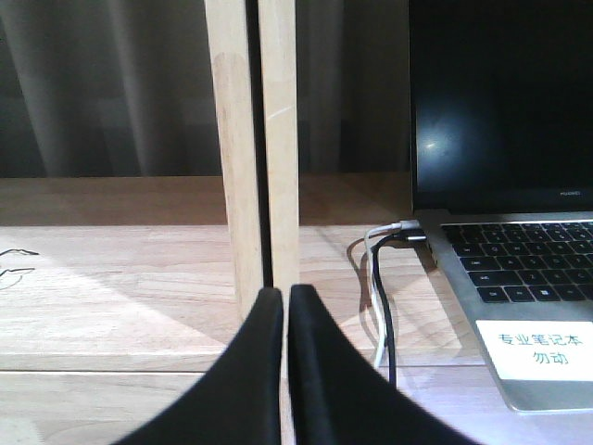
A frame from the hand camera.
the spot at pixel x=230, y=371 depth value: 78 mm
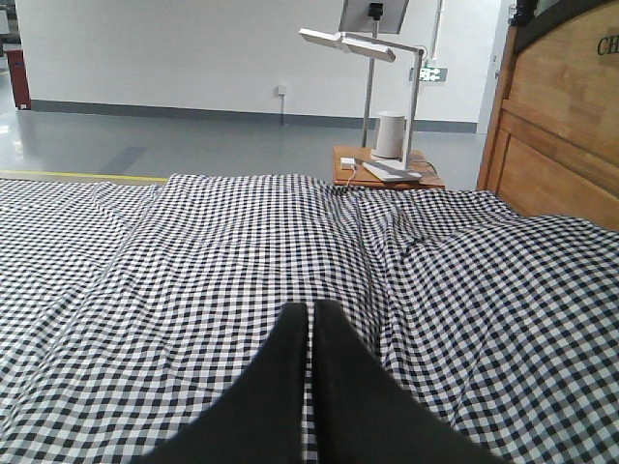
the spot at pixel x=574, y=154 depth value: 1049 mm
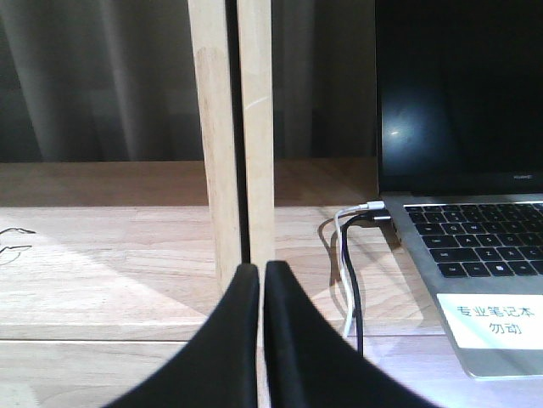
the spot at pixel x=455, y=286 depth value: 335 mm
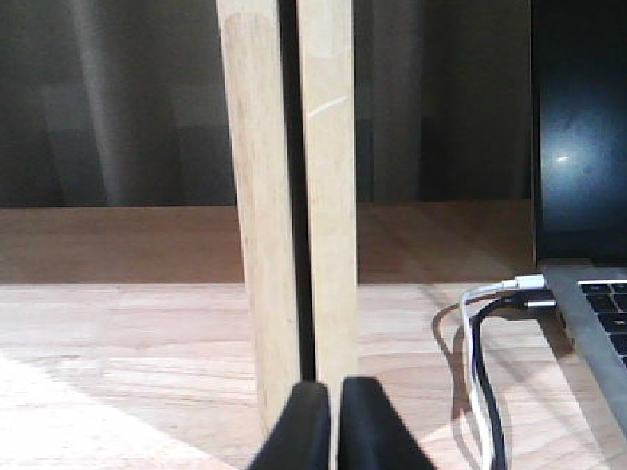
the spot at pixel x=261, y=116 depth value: 243 mm
